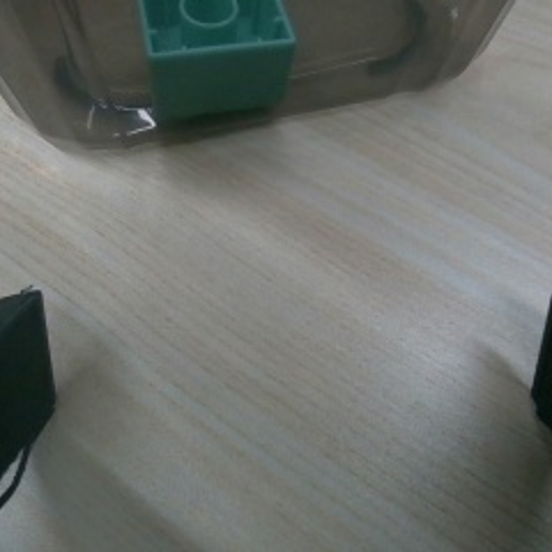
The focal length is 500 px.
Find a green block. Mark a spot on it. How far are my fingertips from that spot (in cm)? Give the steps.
Where the fingertips would meet: pixel (287, 304), depth ≈ 11.2 cm
Green block: pixel (219, 42), depth ≈ 10.9 cm
Ahead = object depth − fingertip depth = 10.9 − 11.2 = -0.3 cm
Right of the fingertips ≈ -1.5 cm
Down from the fingertips ≈ -5.7 cm
Straight-line distance = √(ahead² + right² + down²) = √((-0.3)² + (-1.5)² + (-5.7)²) = 5.9 cm
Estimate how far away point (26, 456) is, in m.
0.09
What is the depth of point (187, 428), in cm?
9.4
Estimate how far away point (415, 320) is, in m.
0.10
